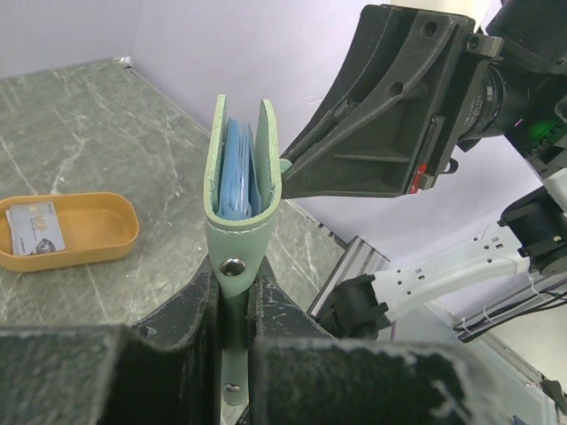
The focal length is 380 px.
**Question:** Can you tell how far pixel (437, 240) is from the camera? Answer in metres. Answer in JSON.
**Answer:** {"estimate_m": 0.810}

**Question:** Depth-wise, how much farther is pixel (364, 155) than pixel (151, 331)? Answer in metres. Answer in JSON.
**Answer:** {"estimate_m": 0.146}

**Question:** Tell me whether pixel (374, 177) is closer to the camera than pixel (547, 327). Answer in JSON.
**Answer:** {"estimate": true}

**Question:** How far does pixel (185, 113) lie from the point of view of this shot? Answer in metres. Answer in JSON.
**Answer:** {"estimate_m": 0.877}

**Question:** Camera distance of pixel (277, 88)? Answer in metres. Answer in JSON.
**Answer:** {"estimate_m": 0.805}

